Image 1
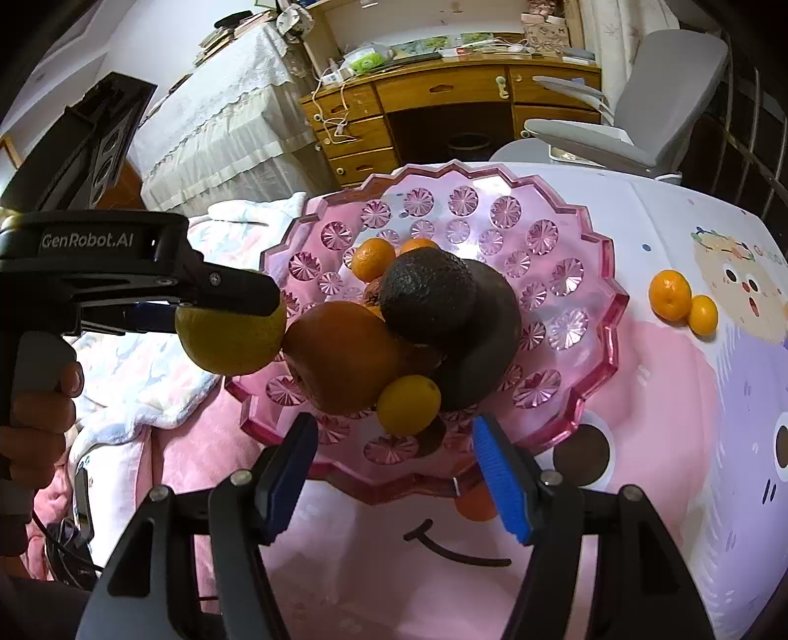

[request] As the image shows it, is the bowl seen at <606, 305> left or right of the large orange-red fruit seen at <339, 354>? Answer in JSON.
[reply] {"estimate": "right"}
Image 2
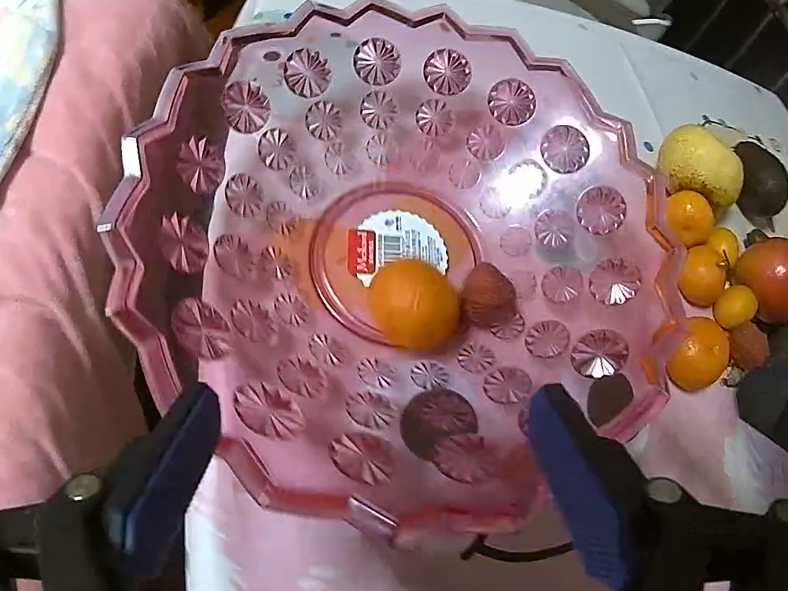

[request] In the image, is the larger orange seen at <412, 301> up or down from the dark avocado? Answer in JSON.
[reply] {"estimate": "down"}
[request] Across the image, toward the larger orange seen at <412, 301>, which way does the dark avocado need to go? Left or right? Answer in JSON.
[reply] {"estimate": "left"}
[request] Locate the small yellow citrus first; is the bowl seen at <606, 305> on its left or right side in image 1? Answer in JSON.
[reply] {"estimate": "right"}
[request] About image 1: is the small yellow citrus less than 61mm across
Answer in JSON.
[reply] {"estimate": true}
